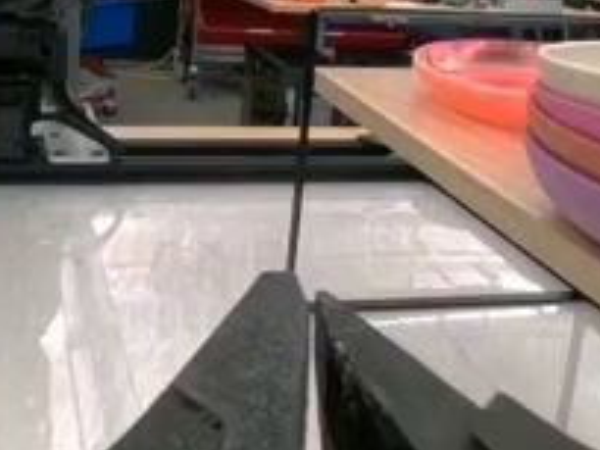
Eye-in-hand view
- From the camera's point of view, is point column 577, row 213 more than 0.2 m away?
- Yes
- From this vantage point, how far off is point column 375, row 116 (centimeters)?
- 43.7 cm
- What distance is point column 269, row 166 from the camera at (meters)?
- 0.788 m
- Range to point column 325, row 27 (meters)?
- 3.101 m
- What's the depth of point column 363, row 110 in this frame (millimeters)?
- 454 mm
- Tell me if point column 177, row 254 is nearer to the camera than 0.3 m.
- No
